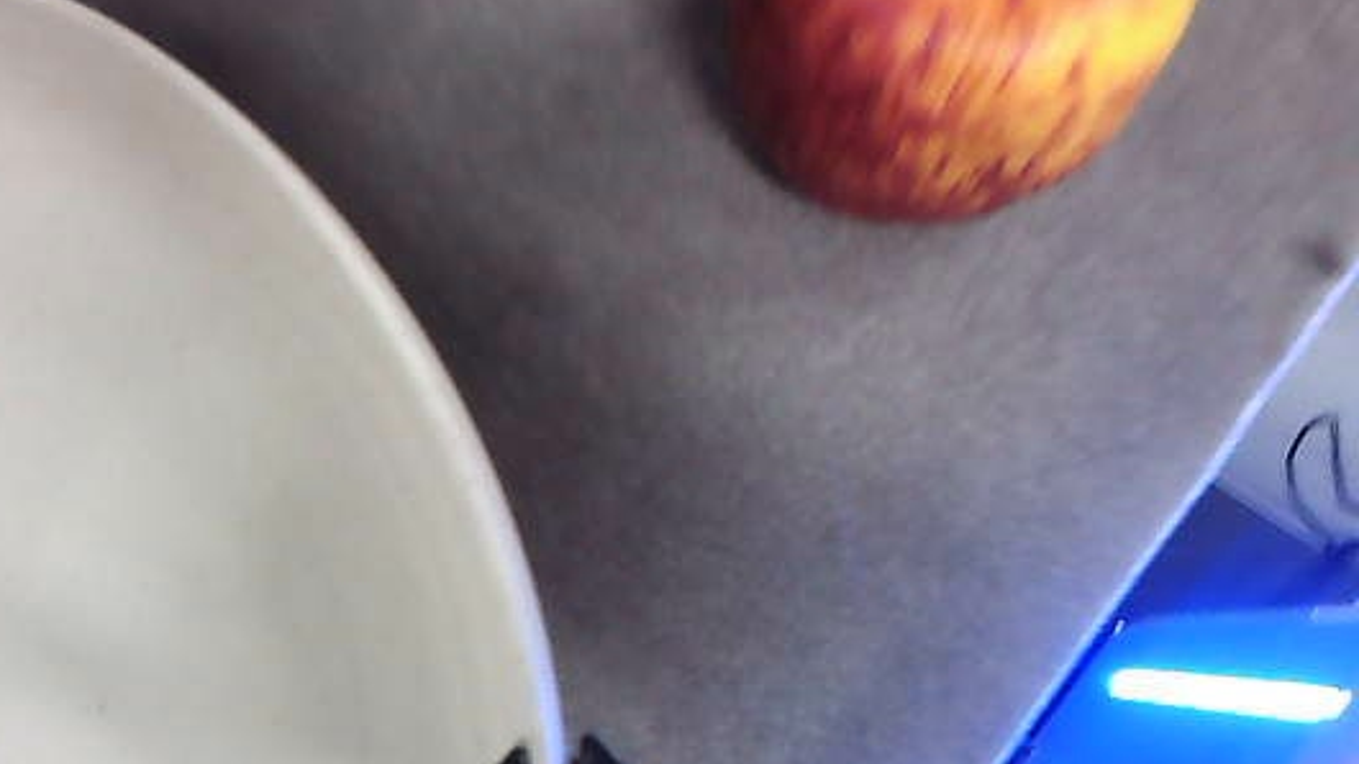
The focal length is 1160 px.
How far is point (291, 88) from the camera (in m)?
0.24
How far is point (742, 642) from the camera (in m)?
0.22
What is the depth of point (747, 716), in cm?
22.4
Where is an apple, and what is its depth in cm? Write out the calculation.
Pixel: (962, 55)
Edges: (732, 74), (1155, 74)
Span in pixels = 1155 - 732 = 423 px
Actual span ≈ 6.4 cm
Distance from the camera = focal length × actual span / span in pixels = 1160 × 6.4 / 423 = 17.6 cm
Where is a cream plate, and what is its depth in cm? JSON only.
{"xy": [52, 570], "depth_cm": 18.2}
